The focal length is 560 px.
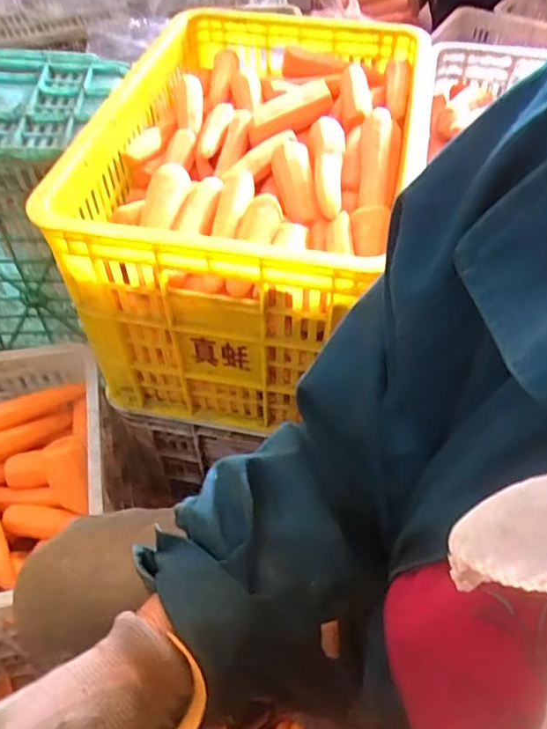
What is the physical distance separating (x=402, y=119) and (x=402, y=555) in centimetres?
57.5

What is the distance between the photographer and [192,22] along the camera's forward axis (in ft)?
2.72

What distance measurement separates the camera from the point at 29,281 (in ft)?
3.06

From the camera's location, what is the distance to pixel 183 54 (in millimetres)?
847

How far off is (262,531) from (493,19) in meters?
1.76

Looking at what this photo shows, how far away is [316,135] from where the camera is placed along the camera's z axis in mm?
680

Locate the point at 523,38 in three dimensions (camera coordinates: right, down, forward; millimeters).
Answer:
(729, -949, 1645)

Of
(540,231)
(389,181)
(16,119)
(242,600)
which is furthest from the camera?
(16,119)

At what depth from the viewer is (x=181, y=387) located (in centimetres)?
71.0

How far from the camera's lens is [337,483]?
1.065 feet

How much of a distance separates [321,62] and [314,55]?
0.01 m

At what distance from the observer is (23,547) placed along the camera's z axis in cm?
77.3

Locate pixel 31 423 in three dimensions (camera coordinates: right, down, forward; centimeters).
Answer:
(-35.4, 8.7, 82.9)

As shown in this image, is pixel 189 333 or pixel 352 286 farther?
pixel 189 333

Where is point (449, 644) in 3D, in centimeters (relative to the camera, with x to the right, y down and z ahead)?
(7.7, 12.2, 23.8)

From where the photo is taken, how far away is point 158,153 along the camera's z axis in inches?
28.77

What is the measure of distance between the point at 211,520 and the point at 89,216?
1.478 feet

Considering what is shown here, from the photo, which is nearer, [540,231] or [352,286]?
[540,231]

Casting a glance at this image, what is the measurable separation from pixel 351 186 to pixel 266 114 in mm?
163

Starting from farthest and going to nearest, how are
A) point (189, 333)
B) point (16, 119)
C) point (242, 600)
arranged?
point (16, 119)
point (189, 333)
point (242, 600)

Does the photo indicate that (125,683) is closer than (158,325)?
Yes

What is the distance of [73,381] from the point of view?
88.5 centimetres

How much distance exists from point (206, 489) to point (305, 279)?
244mm
